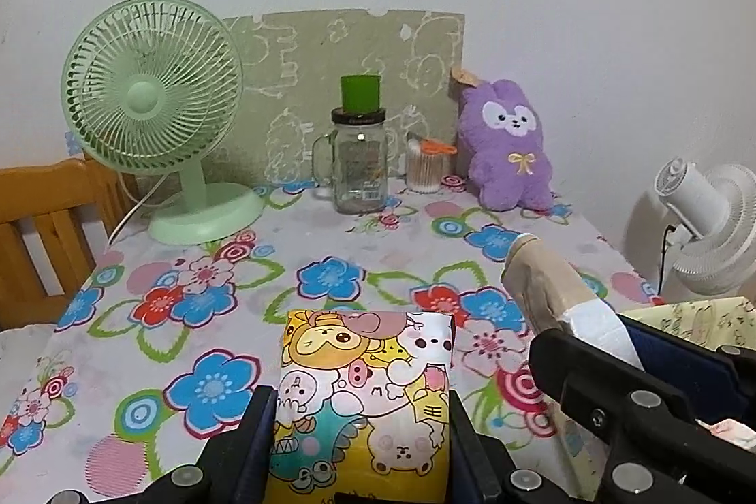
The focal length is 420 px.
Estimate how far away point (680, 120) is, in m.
0.641
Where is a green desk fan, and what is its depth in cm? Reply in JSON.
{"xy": [152, 75], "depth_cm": 35.1}
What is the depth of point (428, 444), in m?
0.091
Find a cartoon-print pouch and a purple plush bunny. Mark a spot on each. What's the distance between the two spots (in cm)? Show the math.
Cartoon-print pouch: at (365, 380), depth ≈ 10.3 cm
Purple plush bunny: at (497, 125), depth ≈ 55.0 cm
Difference in the image plane ≈ 33.2 cm
Depth difference = 55.0 - 10.3 = 44.7 cm
Straight-line distance = √(difference in the image plane² + depth difference²) = √(33.2² + 44.7²) = 55.7 cm
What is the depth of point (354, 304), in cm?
40.9
